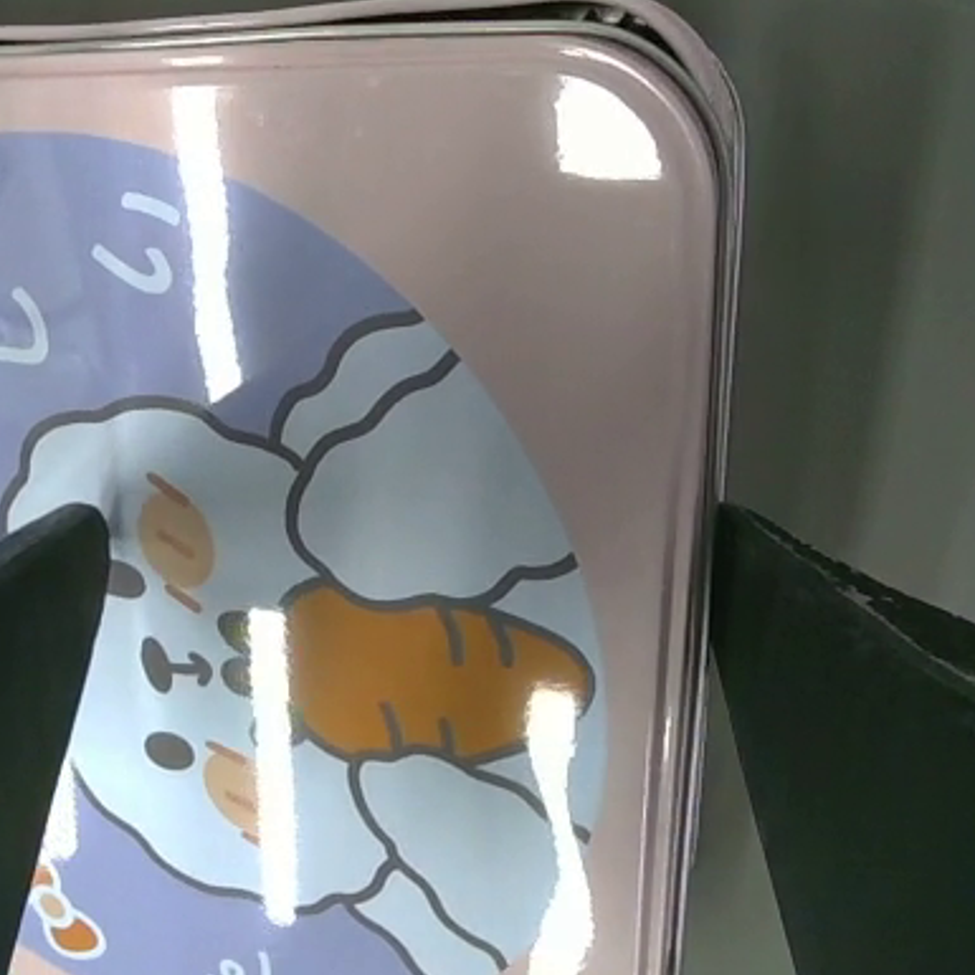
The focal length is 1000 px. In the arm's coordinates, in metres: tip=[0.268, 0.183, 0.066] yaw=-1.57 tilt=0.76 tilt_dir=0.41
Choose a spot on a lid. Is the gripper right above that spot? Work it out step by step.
Lid: at (343, 295)
Where the gripper would land: (400, 525)
Error right in the image ~ 0.000 m
Error up in the image ~ 0.037 m
Image right, in the arm's axes = (cos(yaw), sin(yaw)) = (cos(-1.57), sin(-1.57)) = (0.001, -1.000)
Image up, in the arm's axes = (-sin(yaw), cos(yaw)) = (1.000, 0.001)
Move = error right * image right + error up * image up = 0.000 * (0.001, -1.000) + 0.037 * (1.000, 0.001) = (0.037, 0.000) m
New position = tip + move = (0.268, 0.183) + (0.037, 0.000) = (0.305, 0.183) m
Distance to move = sqrt(0.037**2 + 0.000**2) = 0.037 m
Lined up (within 0.02 m)? 0.037 >= 0.02, so no
